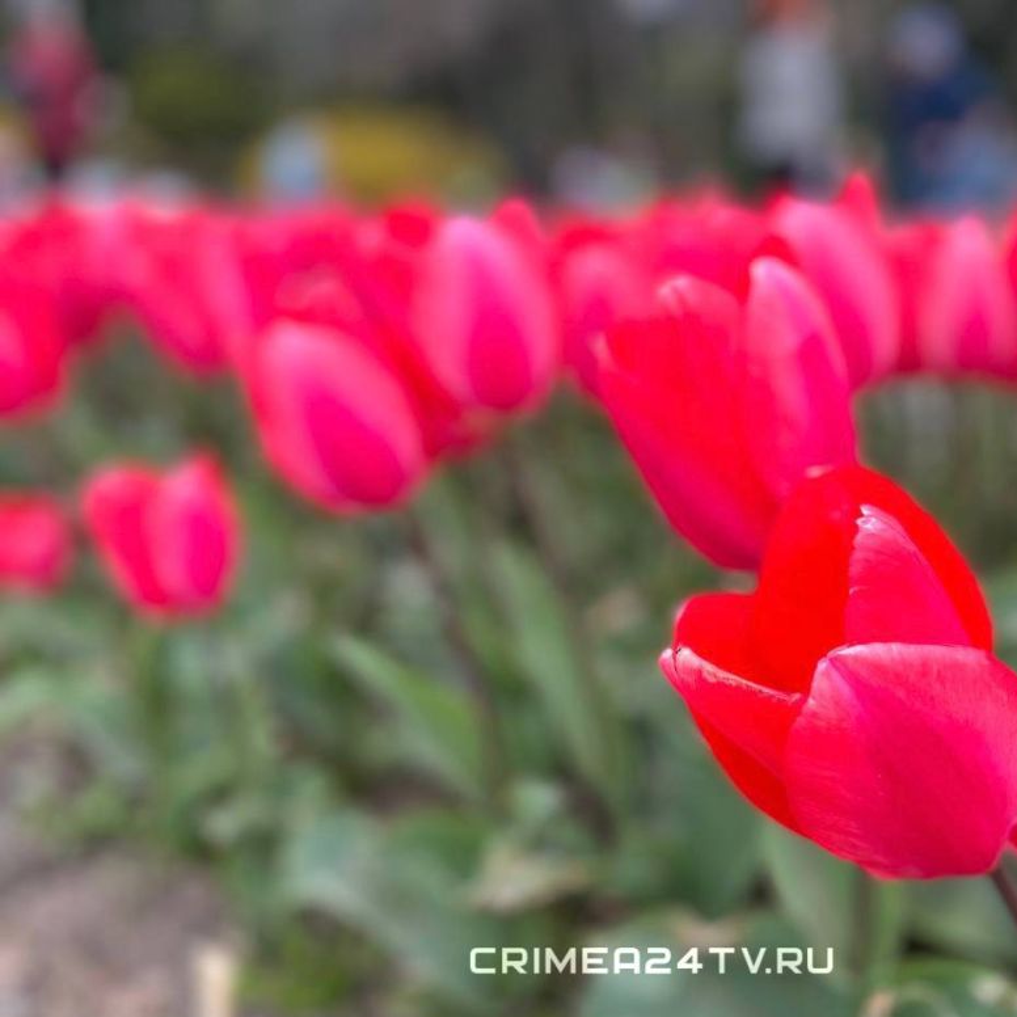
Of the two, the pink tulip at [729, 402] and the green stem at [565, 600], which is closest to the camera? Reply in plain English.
Looks like the pink tulip.
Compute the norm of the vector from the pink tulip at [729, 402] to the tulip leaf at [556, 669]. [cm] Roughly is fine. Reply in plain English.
Looks like 23 cm.
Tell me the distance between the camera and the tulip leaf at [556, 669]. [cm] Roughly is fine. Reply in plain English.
Somewhere near 61 cm.
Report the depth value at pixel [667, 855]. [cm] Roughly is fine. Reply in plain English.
Estimated at 58 cm.
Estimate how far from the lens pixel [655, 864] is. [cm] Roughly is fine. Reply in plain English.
Roughly 58 cm.
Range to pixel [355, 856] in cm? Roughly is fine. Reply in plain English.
The camera is 58 cm from pixel [355, 856].
